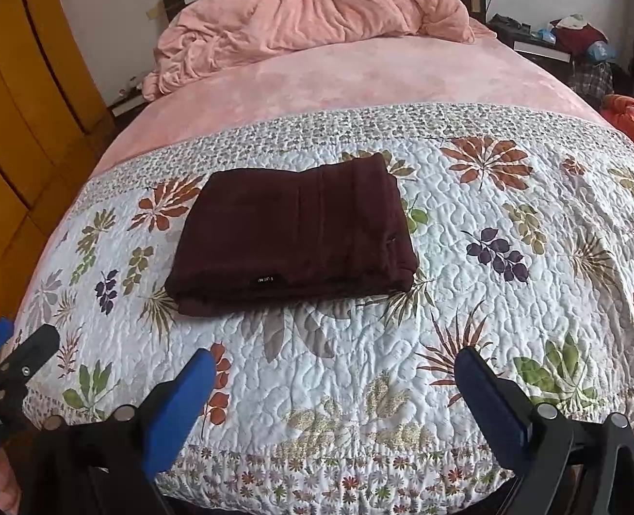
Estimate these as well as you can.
Question: What's the distance to the surface at (372, 431) from the camera position, in mm? Return JSON.
Answer: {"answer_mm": 239}

Question: Find the depth of the surface at (114, 259). Use mm. Return JSON.
Answer: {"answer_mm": 457}

Question: Next, the distance between the surface at (280, 385) and the surface at (403, 59). Use mm. Return JSON.
Answer: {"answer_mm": 986}

